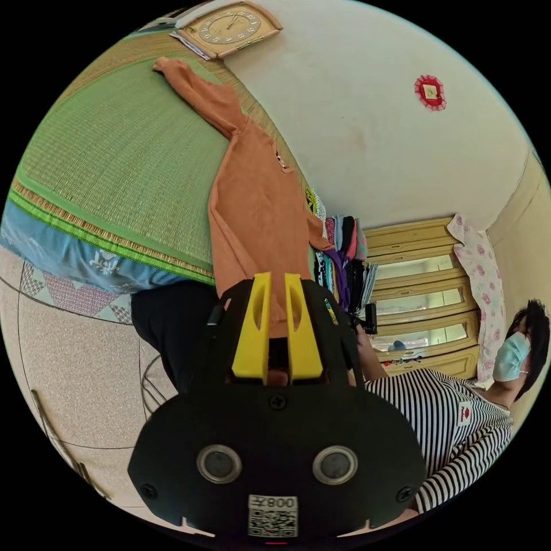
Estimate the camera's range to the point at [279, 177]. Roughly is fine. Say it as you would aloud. Seventy-one centimetres
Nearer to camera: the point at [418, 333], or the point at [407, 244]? The point at [418, 333]
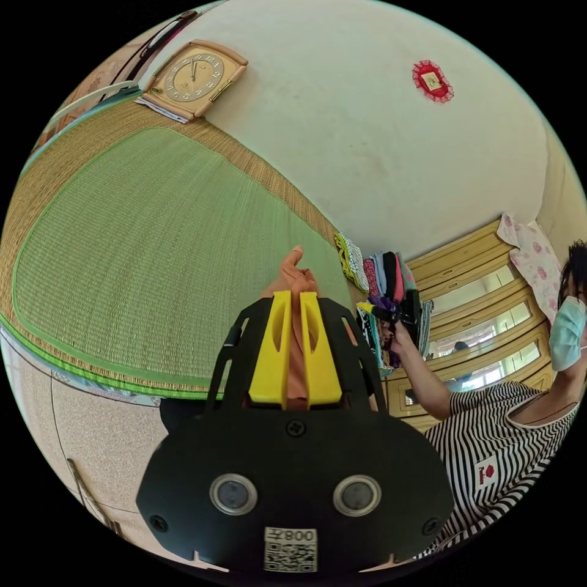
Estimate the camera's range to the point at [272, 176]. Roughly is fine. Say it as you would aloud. Seventy-nine centimetres
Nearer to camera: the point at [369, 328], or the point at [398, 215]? The point at [369, 328]
